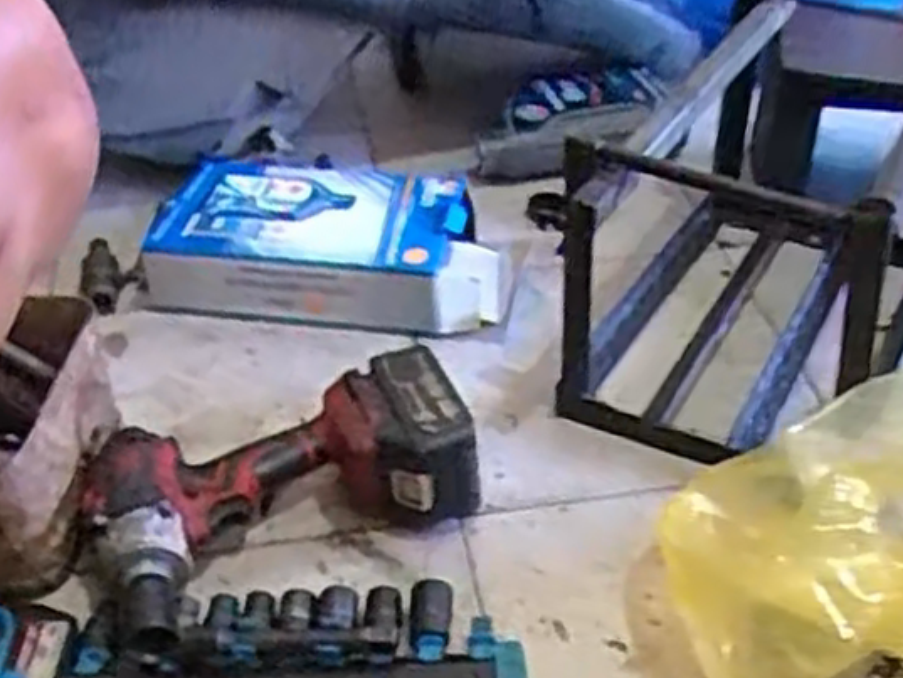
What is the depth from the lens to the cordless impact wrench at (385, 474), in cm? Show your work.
Edges: (88, 565), (474, 427)
Physical size across the view ~ 26.3 cm
Apparent size = sqrt((474 - 88)**2 + (565 - 427)**2) = 410 px
Focal length ~ 1150 px
Distance from the camera = focal length * physical size / apparent size = 1150 * 26.3 / 410 = 73.8 cm
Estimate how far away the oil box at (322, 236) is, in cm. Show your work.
Edges: (140, 245), (505, 280)
Physical size across the view ~ 30.5 cm
Apparent size = sqrt((505 - 140)**2 + (280 - 245)**2) = 367 px
Distance from the camera = focal length * physical size / apparent size = 1150 * 30.5 / 367 = 95.6 cm
